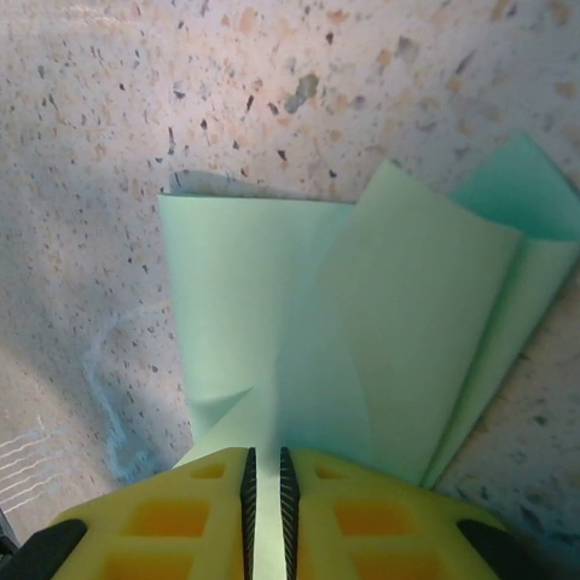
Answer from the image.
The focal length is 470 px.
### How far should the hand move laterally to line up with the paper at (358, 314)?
1.3 centimeters right.

